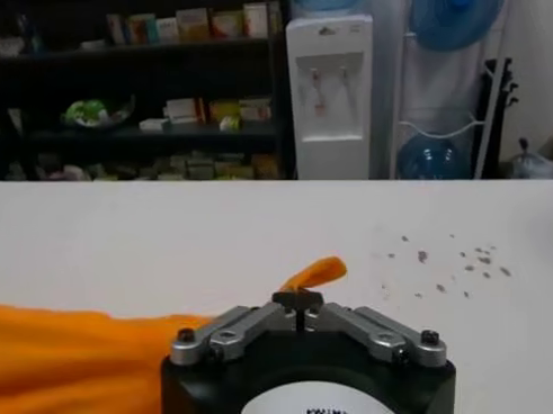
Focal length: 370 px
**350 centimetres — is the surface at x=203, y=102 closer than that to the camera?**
Yes

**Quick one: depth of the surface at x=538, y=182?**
Roughly 44.1 centimetres

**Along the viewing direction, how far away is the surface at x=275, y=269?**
Roughly 36.5 centimetres

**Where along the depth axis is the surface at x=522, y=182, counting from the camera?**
Roughly 44.5 centimetres

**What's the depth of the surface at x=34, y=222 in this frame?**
Roughly 49.7 centimetres

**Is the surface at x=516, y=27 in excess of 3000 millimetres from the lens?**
No

